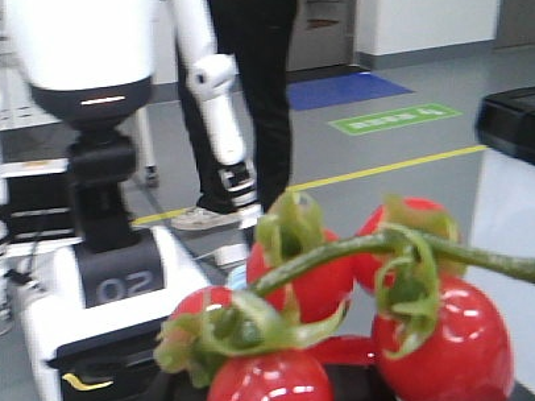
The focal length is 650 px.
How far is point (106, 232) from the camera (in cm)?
169.2
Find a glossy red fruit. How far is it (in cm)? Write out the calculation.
Pixel: (457, 380)
Edges: (394, 390), (504, 325)
Size in pixels = √((504 - 394)² + (390 - 325)²) = 128 px
True size ≈ 2.1 cm
Distance = focal length × true size / size in pixels = 650 × 2.1 / 128 = 10.7 cm
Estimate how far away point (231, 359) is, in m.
0.099
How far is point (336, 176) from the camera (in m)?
3.200
